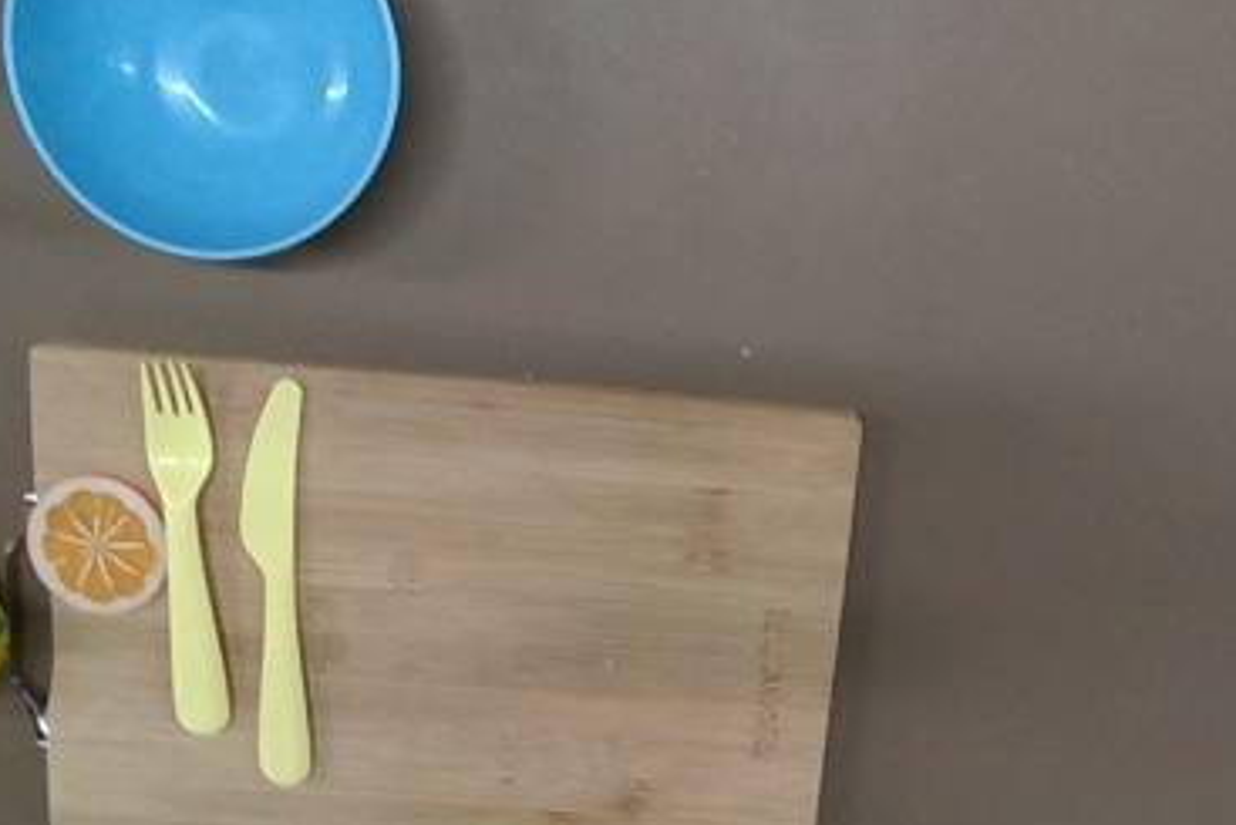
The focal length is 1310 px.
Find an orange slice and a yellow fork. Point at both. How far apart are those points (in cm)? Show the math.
Orange slice: at (99, 540), depth ≈ 52.3 cm
Yellow fork: at (180, 436), depth ≈ 51.2 cm
Offset in the image plane ≈ 5.6 cm
Depth offset = 52.3 − 51.2 = 1.1 cm
Total distance = √(offset in the image plane² + depth offset²) = √(5.6² + 1.1²) = 5.7 cm
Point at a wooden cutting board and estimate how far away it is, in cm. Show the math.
Position in the image: (577, 587)
Edge pixels: (55, 613), (830, 673)
Size in pixels = √((830 − 55)² + (673 − 613)²) = 777 px
Physical size ≈ 32.1 cm
Distance = focal length × physical size ÷ size in pixels = 1310 × 32.1 ÷ 777 = 54.1 cm
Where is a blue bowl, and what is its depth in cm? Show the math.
Position in the image: (203, 48)
Edge pixels: (5, 53), (399, 53)
Size in pixels = 399 − 5 = 394 px
Physical size ≈ 13.3 cm
Distance = focal length × physical size ÷ size in pixels = 1310 × 13.3 ÷ 394 = 44.2 cm
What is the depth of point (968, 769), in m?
0.58
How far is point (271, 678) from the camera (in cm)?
53.9
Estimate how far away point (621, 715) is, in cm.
55.1
